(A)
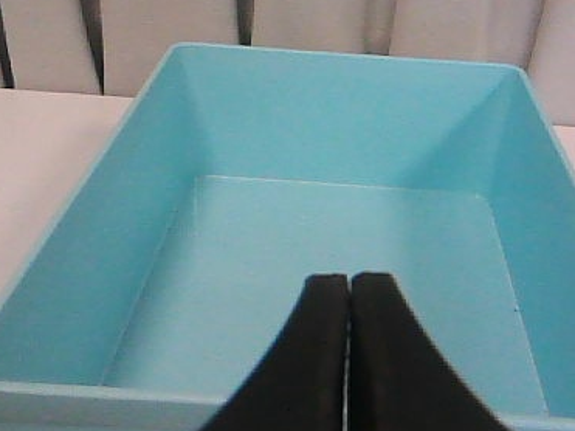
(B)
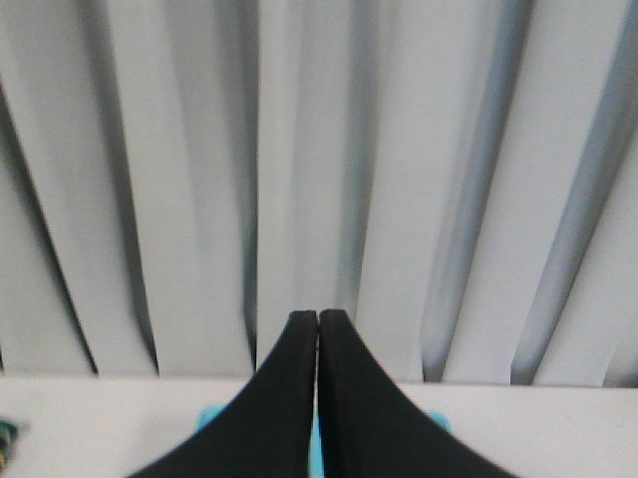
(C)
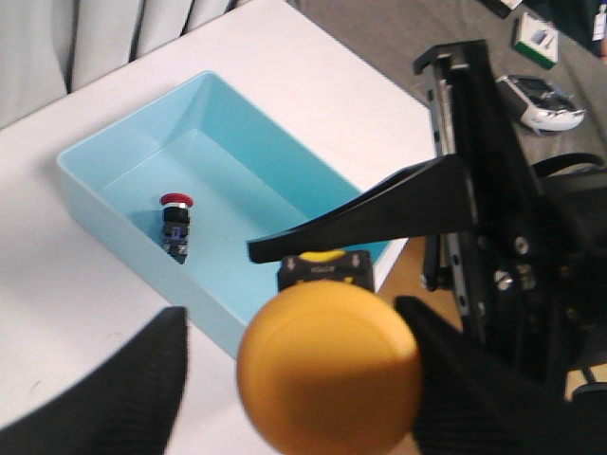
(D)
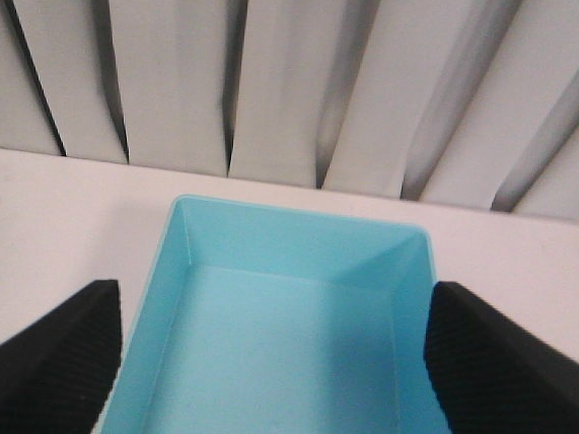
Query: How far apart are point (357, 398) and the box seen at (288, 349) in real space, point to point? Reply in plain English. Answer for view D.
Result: The actual distance between point (357, 398) and the box seen at (288, 349) is close to 7.6 centimeters.
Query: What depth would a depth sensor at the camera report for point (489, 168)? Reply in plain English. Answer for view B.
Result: Relative to the camera, point (489, 168) sits at a depth of 49.3 centimeters.
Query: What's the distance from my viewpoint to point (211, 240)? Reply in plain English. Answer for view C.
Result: In camera coordinates, point (211, 240) has a depth of 57.0 centimeters.
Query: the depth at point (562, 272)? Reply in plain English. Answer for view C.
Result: The distance between the camera and point (562, 272) comes out to 13.9 centimeters.
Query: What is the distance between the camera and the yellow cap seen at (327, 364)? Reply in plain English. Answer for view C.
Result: Along the camera's viewing axis, the yellow cap seen at (327, 364) is 9.0 centimeters out.
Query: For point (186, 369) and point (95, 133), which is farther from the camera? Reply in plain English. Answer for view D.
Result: Measured from the camera, the farther of point (186, 369) and point (95, 133) is point (95, 133).
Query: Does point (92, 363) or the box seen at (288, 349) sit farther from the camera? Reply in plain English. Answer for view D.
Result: For point (92, 363) versus the box seen at (288, 349), the deeper object is the box seen at (288, 349).
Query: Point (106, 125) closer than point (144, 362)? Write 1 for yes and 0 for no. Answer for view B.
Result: 1
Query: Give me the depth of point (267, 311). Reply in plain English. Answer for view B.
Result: By my estimate, point (267, 311) is 57.0 centimeters from the camera.
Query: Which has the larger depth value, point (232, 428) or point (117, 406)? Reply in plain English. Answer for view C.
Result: Out of point (232, 428) and point (117, 406), the one further from the camera is point (232, 428).
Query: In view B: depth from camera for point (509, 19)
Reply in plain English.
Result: Point (509, 19) sits 41.7 centimeters from the camera.
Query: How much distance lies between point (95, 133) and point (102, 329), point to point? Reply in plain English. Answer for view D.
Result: The distance of point (95, 133) from point (102, 329) is about 53.3 centimeters.
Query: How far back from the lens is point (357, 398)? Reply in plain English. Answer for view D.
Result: The camera sees point (357, 398) at a depth of 46.4 centimeters.
